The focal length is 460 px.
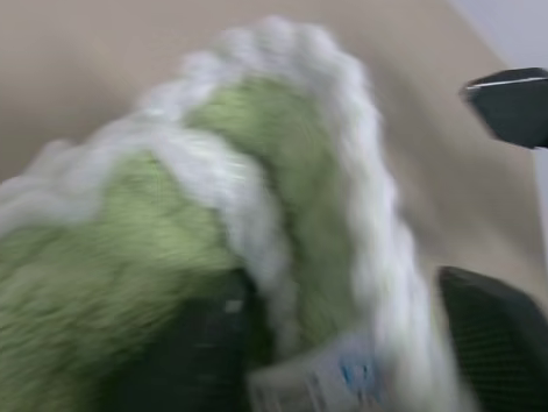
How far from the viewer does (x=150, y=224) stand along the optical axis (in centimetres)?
9.1

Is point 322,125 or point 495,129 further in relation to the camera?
point 495,129

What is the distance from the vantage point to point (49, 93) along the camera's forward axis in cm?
12.3

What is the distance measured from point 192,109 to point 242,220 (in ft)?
0.086

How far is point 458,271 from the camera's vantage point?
8.4 centimetres

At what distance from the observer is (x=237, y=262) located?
10.0 cm

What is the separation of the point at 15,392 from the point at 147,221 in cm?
3.6

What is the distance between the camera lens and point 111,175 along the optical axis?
0.301 feet

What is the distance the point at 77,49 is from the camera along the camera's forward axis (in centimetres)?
13.8

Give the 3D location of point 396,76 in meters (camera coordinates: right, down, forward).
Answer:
(0.077, -0.081, 0.289)

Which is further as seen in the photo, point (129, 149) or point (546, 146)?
point (546, 146)

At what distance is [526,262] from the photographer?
283mm

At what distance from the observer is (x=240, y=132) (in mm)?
100

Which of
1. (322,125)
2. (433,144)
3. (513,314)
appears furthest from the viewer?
(433,144)

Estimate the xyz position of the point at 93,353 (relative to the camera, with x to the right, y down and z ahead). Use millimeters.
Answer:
(-30, 24, 75)

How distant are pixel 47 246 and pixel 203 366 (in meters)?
0.035

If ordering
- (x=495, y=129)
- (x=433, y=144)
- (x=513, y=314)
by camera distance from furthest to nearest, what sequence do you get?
(x=433, y=144)
(x=495, y=129)
(x=513, y=314)

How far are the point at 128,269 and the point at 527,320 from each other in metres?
0.069

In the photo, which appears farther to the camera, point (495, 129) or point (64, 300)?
point (495, 129)

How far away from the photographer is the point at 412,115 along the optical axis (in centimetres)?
27.8

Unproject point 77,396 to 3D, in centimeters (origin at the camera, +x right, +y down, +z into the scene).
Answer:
(-3.1, 3.0, 7.2)

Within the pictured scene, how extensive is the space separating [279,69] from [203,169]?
0.083 feet
